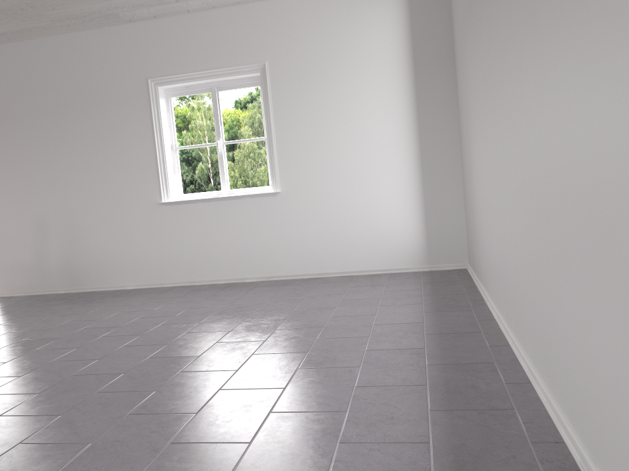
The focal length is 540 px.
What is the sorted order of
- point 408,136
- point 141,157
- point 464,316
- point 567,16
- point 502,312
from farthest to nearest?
point 141,157, point 408,136, point 464,316, point 502,312, point 567,16

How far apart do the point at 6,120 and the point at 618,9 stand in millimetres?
6059

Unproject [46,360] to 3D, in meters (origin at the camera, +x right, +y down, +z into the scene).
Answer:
(-1.56, 0.73, 3.17)

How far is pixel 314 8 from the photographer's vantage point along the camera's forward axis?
5009mm

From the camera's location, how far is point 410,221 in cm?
504

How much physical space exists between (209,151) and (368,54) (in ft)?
6.08

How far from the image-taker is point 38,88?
5.60 meters

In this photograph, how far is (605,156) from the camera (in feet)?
3.90

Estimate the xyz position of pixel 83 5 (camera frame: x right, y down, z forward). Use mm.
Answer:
(-2192, -2192, 5178)

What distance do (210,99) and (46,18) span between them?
1.74 m

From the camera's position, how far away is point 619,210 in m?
1.13

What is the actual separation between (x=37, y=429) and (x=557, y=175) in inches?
83.9

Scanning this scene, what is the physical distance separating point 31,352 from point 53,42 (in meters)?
3.53

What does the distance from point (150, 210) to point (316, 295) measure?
2.16 m

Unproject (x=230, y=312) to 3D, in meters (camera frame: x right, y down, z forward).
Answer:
(-0.62, 0.57, 4.03)

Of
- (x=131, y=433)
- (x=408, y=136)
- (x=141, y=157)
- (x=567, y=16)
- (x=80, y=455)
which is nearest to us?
(x=567, y=16)

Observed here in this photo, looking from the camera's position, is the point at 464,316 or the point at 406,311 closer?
the point at 464,316

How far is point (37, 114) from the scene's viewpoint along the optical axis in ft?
18.5

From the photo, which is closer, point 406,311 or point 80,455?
point 80,455

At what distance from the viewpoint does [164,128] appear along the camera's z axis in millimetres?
5481

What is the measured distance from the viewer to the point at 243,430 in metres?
1.99

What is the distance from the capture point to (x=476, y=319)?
321 cm

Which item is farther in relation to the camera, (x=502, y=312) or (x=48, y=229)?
(x=48, y=229)
